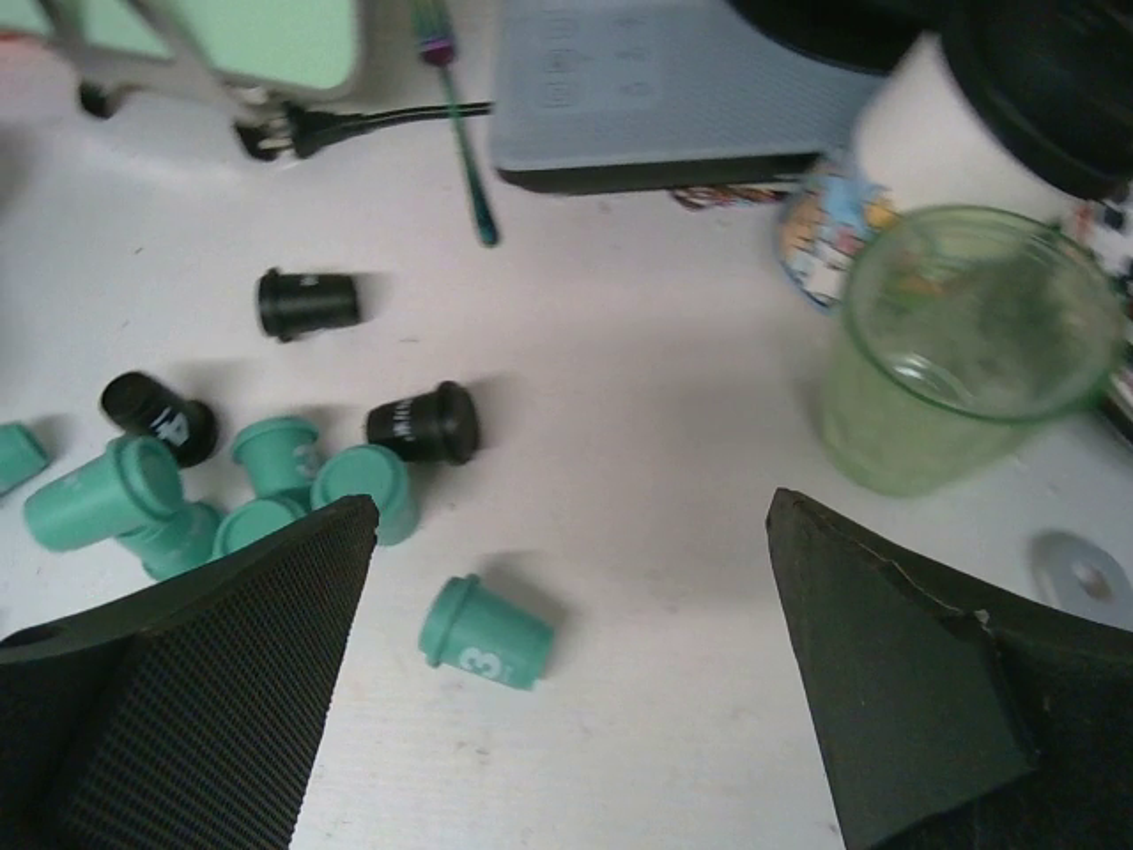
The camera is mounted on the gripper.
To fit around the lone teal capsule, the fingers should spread 27 mm.
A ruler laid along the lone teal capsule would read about 46 mm.
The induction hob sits 333 mm from the camera.
